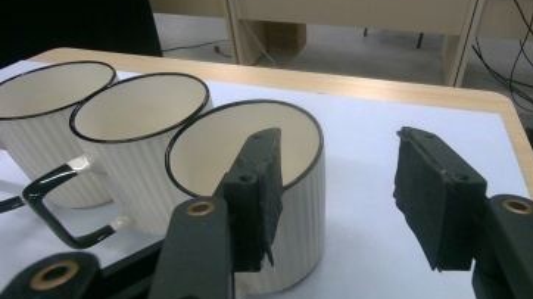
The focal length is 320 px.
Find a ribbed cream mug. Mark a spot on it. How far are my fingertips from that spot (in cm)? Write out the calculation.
Where the fingertips would meet: pixel (337, 150), depth ≈ 11.2 cm
Ribbed cream mug: pixel (127, 121), depth ≈ 24.3 cm
Forward = object depth - fingertip depth = 24.3 - 11.2 = 13.1 cm
Right of the fingertips ≈ -15.0 cm
Down from the fingertips ≈ -1.4 cm
Total distance = √(forward² + right² + down²) = √(13.1² + (-15.0)² + (-1.4)²) = 20.0 cm
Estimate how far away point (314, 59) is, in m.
2.093
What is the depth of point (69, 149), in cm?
22.6
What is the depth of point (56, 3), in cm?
124.9
